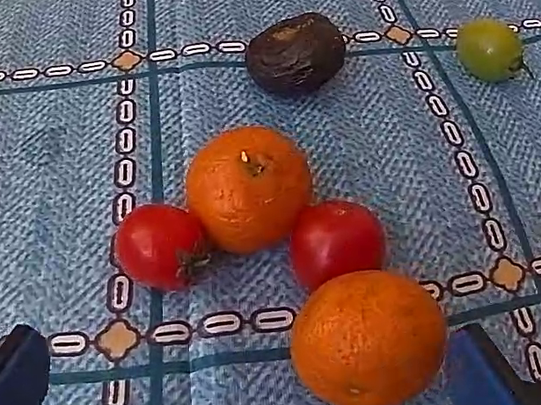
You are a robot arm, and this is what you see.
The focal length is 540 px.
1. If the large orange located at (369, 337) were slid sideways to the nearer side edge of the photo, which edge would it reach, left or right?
Right.
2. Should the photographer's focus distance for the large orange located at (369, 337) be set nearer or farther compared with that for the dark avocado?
Nearer.
